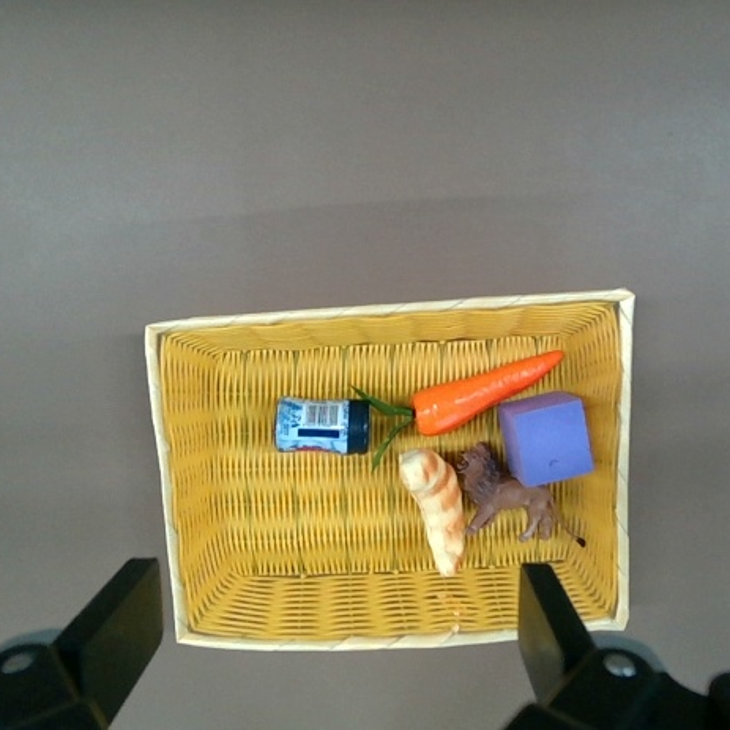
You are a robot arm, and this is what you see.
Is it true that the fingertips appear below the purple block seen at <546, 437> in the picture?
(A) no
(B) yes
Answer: B
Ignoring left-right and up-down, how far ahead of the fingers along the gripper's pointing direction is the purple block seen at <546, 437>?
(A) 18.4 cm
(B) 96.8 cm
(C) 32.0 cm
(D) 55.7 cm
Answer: C
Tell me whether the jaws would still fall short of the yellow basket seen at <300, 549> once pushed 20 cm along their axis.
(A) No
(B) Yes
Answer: B
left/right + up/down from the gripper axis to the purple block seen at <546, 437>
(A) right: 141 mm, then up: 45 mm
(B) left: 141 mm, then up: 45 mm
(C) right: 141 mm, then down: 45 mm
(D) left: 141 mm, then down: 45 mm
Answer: C
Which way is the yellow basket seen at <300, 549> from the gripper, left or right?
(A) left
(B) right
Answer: A
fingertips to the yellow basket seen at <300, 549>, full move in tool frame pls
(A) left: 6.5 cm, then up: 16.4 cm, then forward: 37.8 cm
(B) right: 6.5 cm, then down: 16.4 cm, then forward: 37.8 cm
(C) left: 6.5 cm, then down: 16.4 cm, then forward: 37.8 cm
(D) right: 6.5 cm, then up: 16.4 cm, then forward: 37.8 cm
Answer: C
